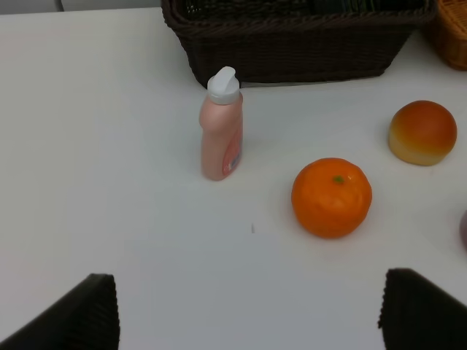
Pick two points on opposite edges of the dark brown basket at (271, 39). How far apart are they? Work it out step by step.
Physical span ≈ 24.8 cm
Edge pixels: (181, 43), (403, 43)
Apparent span = 403 - 181 = 222 px
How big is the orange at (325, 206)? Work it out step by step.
Physical span ≈ 7.3 cm
Edge pixels: (313, 232), (348, 162)
Apparent span = sqrt((348 - 313)^2 + (232 - 162)^2) = 78 px
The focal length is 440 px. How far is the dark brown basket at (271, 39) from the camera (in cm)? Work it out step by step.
Distance from the camera = focal length * physical span / apparent span = 440 * 24.8 / 222 = 49.2 cm
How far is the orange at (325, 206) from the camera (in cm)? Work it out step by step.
Distance from the camera = focal length * physical span / apparent span = 440 * 7.3 / 78 = 41.2 cm
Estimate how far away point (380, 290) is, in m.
0.39
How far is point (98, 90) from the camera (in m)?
0.52
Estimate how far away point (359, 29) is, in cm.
47.3
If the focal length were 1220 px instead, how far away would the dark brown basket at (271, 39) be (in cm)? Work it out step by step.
Distance from the camera = focal length * physical span / apparent span = 1220 * 24.8 / 222 = 136.3 cm
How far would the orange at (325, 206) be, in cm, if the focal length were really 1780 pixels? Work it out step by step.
Distance from the camera = focal length * physical span / apparent span = 1780 * 7.3 / 78 = 166.6 cm
